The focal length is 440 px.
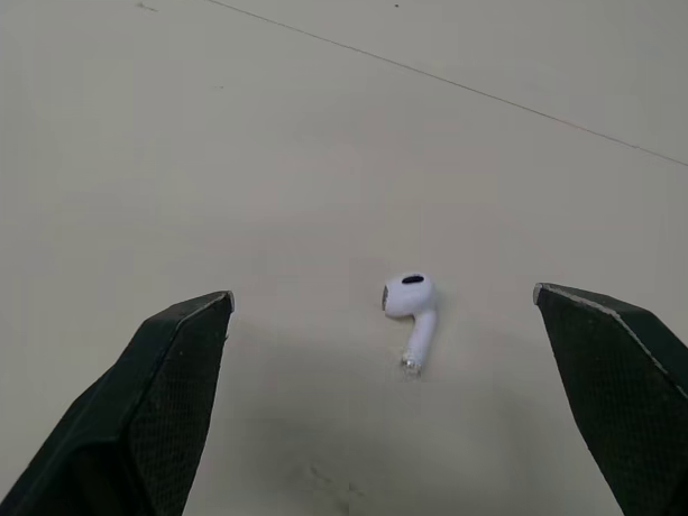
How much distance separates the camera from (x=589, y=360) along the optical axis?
0.261ft

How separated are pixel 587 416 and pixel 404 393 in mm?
56

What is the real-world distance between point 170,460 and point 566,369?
2.96 inches

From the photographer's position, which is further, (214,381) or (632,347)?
(214,381)

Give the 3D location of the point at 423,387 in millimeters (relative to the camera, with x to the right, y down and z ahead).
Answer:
(23, 38, 129)

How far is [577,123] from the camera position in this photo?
0.719 ft

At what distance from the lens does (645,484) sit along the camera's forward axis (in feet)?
0.211

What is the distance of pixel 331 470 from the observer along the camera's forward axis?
0.366ft

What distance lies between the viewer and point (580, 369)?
0.271ft

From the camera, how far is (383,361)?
0.436 feet

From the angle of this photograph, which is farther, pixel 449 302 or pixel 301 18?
pixel 301 18

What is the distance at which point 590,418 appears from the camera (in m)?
0.079

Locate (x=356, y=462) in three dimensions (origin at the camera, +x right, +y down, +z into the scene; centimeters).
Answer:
(0.3, 5.3, 11.4)

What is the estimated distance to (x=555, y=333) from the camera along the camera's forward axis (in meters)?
0.093

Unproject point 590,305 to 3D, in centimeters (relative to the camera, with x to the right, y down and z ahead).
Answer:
(4.6, 0.9, 8.0)

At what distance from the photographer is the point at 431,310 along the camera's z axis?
0.140 m

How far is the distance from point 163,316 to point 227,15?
7.71 inches

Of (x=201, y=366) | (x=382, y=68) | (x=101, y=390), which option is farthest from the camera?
(x=382, y=68)

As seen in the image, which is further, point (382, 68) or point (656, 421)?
point (382, 68)

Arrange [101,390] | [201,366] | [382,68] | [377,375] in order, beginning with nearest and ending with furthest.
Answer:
[101,390]
[201,366]
[377,375]
[382,68]

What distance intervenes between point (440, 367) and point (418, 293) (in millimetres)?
24

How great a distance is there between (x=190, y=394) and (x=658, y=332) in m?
0.078

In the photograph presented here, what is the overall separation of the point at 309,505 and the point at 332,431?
19 millimetres
